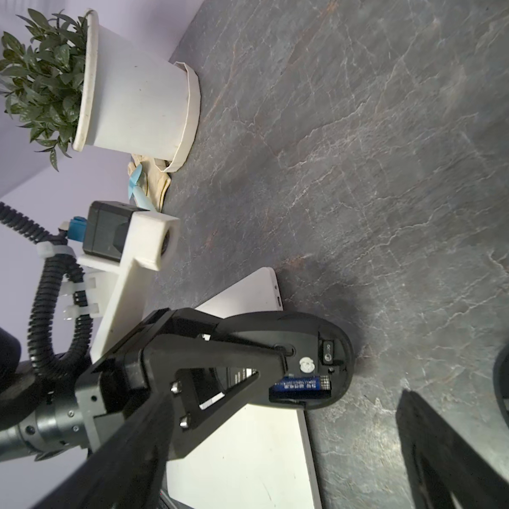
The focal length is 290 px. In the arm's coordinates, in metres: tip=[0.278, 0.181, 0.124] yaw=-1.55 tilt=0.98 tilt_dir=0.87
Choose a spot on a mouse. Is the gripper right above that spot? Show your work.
Mouse: at (309, 325)
Spot straight below the gripper: (426, 355)
Offset right in the picture ≈ -0.050 m
Offset up in the picture ≈ 0.015 m
Picture right, in the arm's axes = (cos(yaw), sin(yaw)) = (cos(-1.55), sin(-1.55)) = (0.021, -1.000)
Picture up, in the arm's axes = (-sin(yaw), cos(yaw)) = (1.000, 0.021)
Move = offset right × picture right + offset up × picture up = -0.050 × (0.021, -1.000) + 0.015 × (1.000, 0.021) = (0.014, 0.050) m
Target = tip + move = (0.278, 0.181) + (0.014, 0.050) = (0.292, 0.231) m
Length of the move = √(0.014² + 0.050²) = 0.052 m
Lined up (within 0.02 m)? 0.052 ≥ 0.02, so no
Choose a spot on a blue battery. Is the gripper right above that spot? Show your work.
Blue battery: at (298, 387)
Spot straight below the gripper: (426, 355)
Offset right in the picture ≈ -0.061 m
Offset up in the picture ≈ -0.022 m
Picture right, in the arm's axes = (cos(yaw), sin(yaw)) = (cos(-1.55), sin(-1.55)) = (0.021, -1.000)
Picture up, in the arm's axes = (-sin(yaw), cos(yaw)) = (1.000, 0.021)
Move = offset right × picture right + offset up × picture up = -0.061 × (0.021, -1.000) + (-0.022) × (1.000, 0.021) = (-0.023, 0.061) m
Target = tip + move = (0.278, 0.181) + (-0.023, 0.061) = (0.255, 0.242) m
Length of the move = √((-0.023)² + 0.061²) = 0.065 m
Lined up (within 0.02 m)? 0.065 ≥ 0.02, so no
